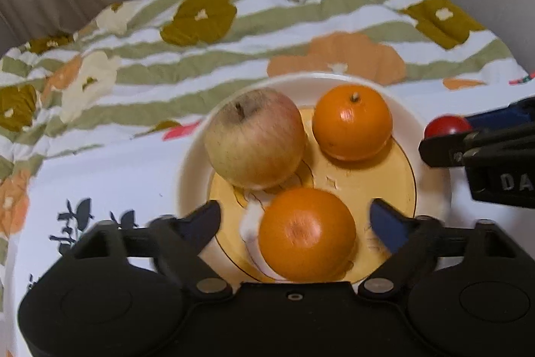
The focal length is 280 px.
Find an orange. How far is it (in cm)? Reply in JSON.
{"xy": [306, 237], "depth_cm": 14.8}
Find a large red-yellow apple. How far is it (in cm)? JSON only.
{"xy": [256, 137], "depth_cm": 17.7}
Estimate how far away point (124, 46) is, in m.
0.74
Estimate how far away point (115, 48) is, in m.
0.74
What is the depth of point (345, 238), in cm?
15.1
